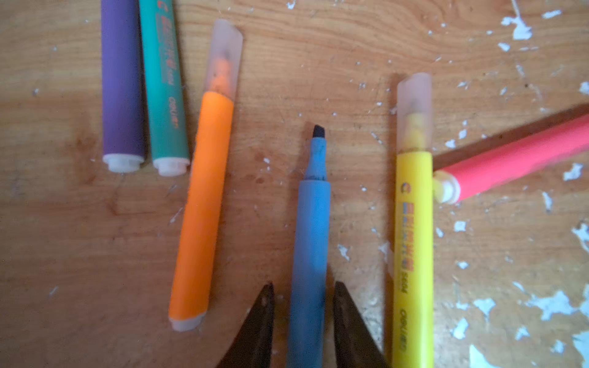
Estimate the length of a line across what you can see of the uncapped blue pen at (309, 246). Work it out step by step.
Actual span ≈ 1.5 cm
Edge pixels: (294, 246), (328, 248)
Apparent span = √((328 − 294)² + (248 − 246)²) = 34 px
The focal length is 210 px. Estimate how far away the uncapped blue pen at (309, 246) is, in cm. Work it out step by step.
Distance = focal length × actual span ÷ apparent span = 210 × 1.5 ÷ 34 = 9.3 cm
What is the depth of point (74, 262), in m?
0.101
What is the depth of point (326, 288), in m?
0.099
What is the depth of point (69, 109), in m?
0.112
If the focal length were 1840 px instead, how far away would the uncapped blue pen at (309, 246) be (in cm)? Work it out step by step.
Distance = focal length × actual span ÷ apparent span = 1840 × 1.5 ÷ 34 = 81.2 cm
